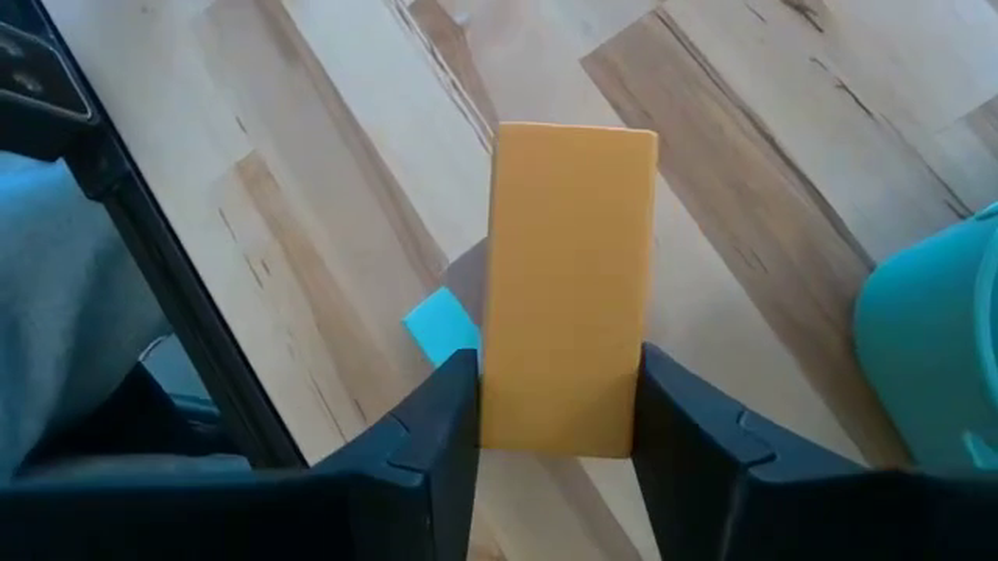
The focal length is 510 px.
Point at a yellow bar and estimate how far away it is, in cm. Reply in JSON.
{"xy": [569, 289], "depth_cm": 9.3}
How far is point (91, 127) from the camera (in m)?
0.212
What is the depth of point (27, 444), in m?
0.357
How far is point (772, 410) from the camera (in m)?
0.188
